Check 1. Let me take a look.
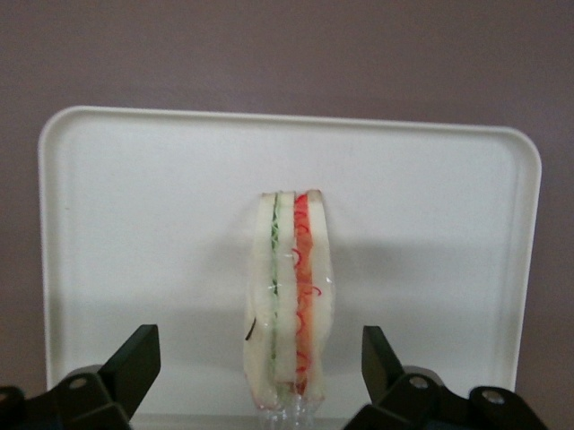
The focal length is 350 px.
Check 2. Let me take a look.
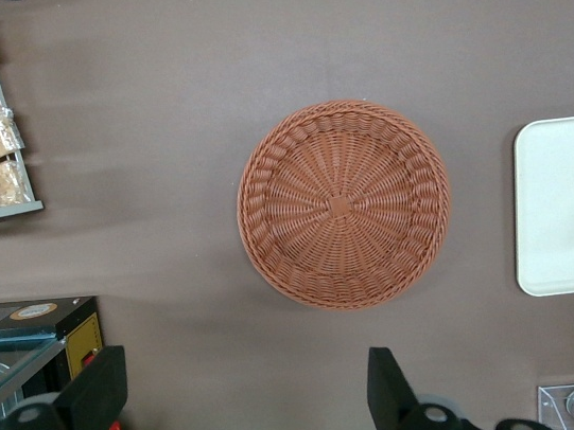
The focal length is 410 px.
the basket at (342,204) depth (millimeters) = 607
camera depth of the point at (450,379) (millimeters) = 662
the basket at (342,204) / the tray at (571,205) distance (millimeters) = 343
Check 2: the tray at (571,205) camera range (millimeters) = 618
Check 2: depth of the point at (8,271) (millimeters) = 641
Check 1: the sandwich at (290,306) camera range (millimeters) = 202
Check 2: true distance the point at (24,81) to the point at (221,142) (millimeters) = 301
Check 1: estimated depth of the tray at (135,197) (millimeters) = 270
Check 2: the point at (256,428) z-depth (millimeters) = 678
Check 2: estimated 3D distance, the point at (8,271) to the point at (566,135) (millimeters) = 873
